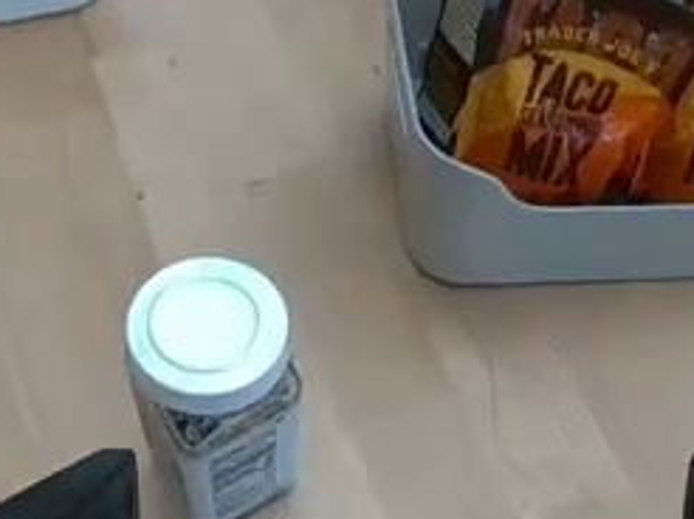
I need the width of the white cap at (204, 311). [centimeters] Approximately 4.4 centimeters
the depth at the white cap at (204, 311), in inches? Approximately 9.9 inches
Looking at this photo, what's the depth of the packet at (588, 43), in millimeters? Approximately 327 millimeters
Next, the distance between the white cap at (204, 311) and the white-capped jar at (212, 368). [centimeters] Approximately 1.7 centimeters
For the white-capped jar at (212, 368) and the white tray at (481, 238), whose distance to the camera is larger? The white tray
